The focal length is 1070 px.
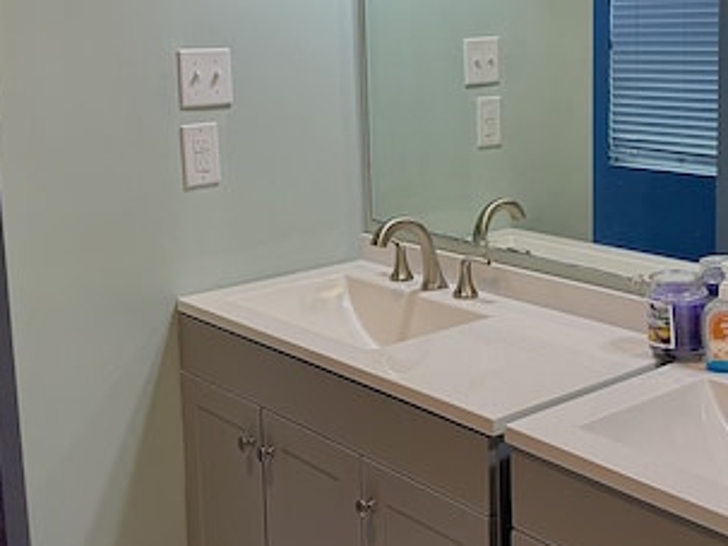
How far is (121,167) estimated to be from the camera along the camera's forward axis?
2.08m

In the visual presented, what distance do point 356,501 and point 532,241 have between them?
26.3 inches

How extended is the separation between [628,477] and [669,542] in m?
0.08

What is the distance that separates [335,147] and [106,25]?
59 cm

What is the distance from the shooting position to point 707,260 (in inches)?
69.0

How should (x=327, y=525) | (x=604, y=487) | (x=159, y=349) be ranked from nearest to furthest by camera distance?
1. (x=604, y=487)
2. (x=327, y=525)
3. (x=159, y=349)

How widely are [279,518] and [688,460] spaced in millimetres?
802

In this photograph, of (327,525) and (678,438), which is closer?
(678,438)

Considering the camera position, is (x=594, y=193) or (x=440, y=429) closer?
(x=440, y=429)

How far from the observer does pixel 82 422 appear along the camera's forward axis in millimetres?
2150

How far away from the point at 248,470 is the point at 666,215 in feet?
2.99

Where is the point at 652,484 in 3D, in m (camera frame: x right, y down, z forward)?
(0.34, 0.24, 1.26)

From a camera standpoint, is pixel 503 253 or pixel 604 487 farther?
pixel 503 253

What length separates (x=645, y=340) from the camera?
1800 mm

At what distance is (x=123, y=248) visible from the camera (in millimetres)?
2123

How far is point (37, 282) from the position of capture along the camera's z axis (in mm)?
2032

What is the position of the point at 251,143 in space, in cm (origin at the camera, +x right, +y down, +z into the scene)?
(-23, -27, 225)

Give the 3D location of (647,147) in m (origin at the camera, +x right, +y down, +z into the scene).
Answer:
(0.53, -0.23, 1.96)

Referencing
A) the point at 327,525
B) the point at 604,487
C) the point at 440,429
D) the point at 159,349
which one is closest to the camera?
the point at 604,487

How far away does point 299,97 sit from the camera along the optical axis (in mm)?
2307

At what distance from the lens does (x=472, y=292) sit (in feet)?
6.97

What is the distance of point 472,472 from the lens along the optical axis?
5.07ft

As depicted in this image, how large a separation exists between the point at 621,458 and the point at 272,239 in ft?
3.78
